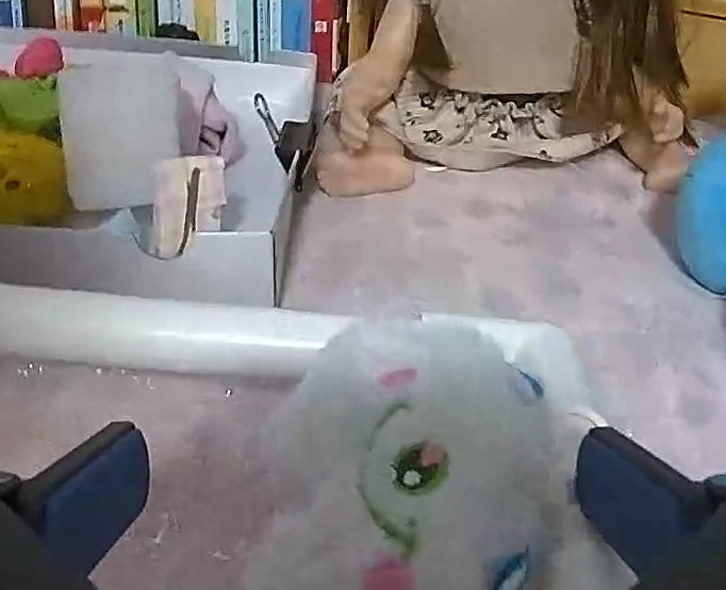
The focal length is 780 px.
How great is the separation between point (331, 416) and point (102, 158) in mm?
160

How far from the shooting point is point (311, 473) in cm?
17.1

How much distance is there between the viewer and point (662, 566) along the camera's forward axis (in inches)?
2.87

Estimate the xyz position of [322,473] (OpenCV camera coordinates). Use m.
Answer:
(-0.009, 0.039, 0.169)

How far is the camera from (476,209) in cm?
36.1

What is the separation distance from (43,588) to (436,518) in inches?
3.72

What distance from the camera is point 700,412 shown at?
24.8cm

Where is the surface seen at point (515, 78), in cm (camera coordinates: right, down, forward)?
(7.8, -11.0, 38.8)

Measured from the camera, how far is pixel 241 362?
0.21m

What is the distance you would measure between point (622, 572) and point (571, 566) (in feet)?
0.03

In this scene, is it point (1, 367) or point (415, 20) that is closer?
point (1, 367)

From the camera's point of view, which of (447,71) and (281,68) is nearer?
(447,71)

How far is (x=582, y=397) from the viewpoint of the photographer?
7.47 inches

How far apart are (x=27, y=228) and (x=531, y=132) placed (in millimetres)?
256

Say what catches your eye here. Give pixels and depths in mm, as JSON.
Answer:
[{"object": "doll", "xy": [502, 14], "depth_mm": 378}, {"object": "white fluffy toy", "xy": [417, 504], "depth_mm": 152}]

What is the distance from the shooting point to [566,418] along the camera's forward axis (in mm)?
175

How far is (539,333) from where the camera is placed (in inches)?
8.29

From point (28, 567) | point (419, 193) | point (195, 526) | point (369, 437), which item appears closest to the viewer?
point (28, 567)
